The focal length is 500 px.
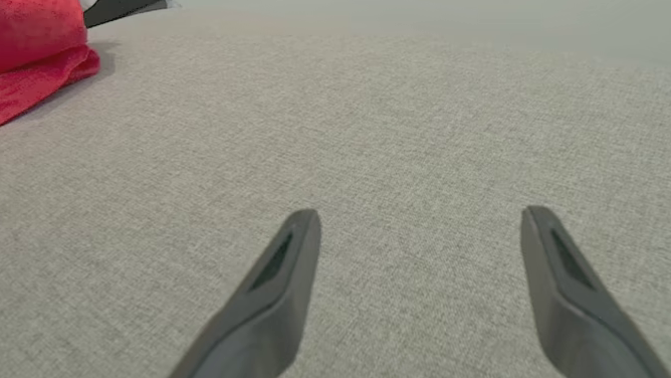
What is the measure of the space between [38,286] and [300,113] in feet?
0.471

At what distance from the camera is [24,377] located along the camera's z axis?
0.179 m

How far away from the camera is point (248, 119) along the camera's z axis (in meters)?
0.287

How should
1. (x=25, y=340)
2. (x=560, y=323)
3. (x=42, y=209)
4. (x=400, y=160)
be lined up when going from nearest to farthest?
(x=560, y=323) < (x=25, y=340) < (x=400, y=160) < (x=42, y=209)

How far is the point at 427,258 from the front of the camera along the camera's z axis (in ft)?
0.578

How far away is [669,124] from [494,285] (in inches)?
5.33

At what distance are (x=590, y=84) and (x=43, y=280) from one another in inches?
10.95

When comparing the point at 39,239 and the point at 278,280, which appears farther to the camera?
the point at 39,239

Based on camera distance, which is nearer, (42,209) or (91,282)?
(91,282)

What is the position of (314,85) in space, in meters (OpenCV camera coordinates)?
(-0.012, -0.064, 0.312)

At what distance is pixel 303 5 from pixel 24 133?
1.845 ft

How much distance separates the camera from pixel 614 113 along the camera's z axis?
23.2 centimetres

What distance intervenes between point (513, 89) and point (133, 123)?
223 mm

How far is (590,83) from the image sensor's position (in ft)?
0.866

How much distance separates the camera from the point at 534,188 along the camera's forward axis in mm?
194

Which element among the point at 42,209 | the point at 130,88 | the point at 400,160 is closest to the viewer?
the point at 400,160

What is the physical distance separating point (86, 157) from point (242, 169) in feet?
0.320

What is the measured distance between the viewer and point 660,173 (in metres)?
0.188

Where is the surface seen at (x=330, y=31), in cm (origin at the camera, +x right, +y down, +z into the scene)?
(-0.3, -12.9, 40.7)

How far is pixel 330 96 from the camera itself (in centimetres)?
29.5

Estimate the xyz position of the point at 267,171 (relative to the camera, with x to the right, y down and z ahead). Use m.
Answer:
(-0.031, -0.009, 0.241)

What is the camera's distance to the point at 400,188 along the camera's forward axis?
0.210m

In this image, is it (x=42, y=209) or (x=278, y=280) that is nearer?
(x=278, y=280)
